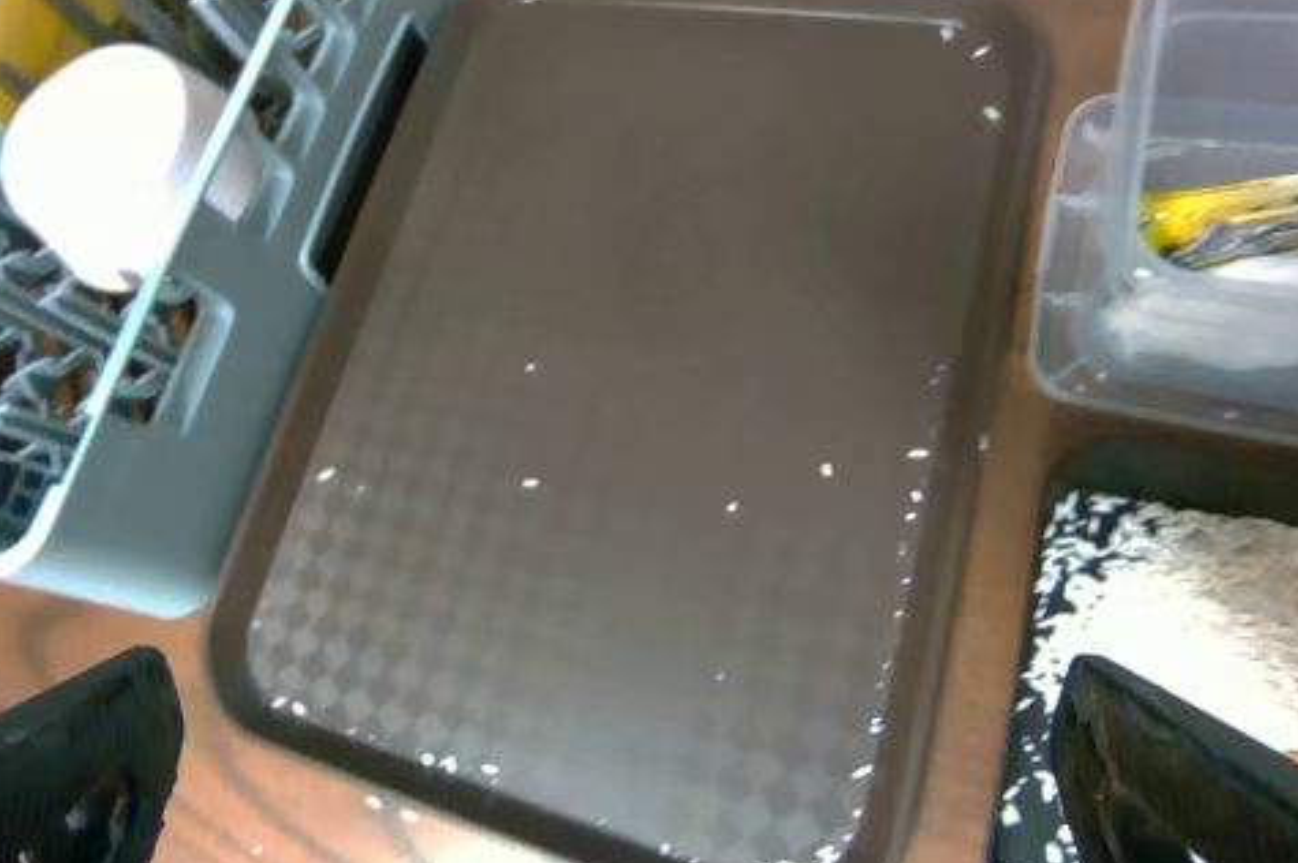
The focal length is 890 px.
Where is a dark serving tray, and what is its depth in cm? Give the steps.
Location: (597, 558)
Opposite edges: (316, 342), (976, 469)
Apparent size = √((976 − 316)² + (469 − 342)²) = 672 px
Real size ≈ 30.2 cm
Depth = focal length × real size / apparent size = 890 × 30.2 / 672 = 40.0 cm
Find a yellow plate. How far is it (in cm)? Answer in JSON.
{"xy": [39, 42], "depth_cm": 44.5}
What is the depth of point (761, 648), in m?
0.342
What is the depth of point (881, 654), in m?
0.331
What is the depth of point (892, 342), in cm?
36.9
